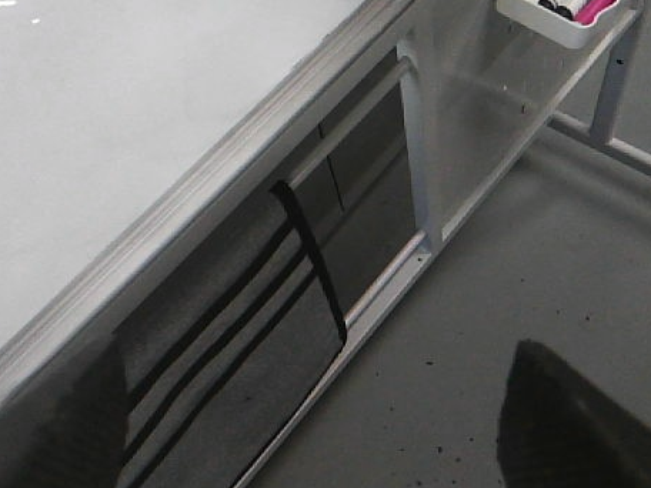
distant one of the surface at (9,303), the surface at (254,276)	surface at (254,276)
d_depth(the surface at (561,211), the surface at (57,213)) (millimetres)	916
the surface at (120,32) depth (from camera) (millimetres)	307
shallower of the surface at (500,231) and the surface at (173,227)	surface at (173,227)
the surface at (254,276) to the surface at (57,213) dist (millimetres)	187
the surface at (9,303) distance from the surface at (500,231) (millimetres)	1021
